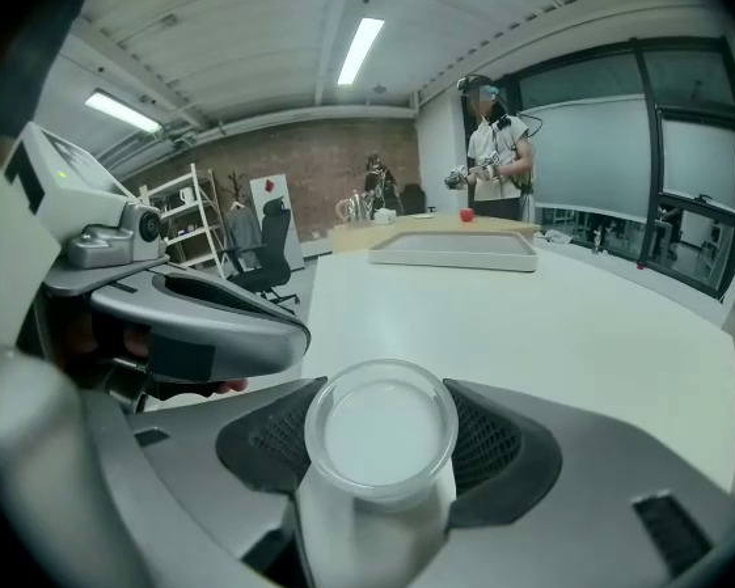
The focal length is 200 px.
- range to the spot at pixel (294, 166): 2.91 meters
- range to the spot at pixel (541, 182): 1.64 meters
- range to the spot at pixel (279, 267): 1.72 meters
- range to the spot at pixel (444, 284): 0.32 meters
